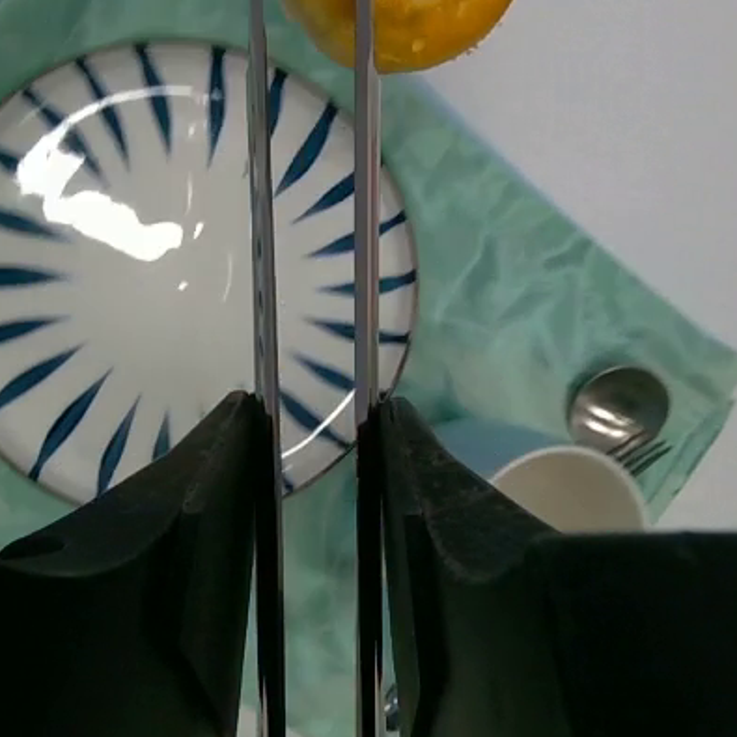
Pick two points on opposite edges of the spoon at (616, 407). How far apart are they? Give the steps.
True span ≈ 4.7 cm
Edges: (577, 393), (663, 425)
Span in pixels = sqrt((663 - 577)^2 + (425 - 393)^2) = 92 px
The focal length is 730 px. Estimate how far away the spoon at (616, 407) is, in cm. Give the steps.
Depth = focal length * true span / span in pixels = 730 * 4.7 / 92 = 37.3 cm
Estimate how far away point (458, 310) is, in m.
0.34
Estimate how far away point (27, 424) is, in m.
0.30
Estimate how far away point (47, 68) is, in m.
0.29
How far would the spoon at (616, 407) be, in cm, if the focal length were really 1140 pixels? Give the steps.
Depth = focal length * true span / span in pixels = 1140 * 4.7 / 92 = 58.2 cm
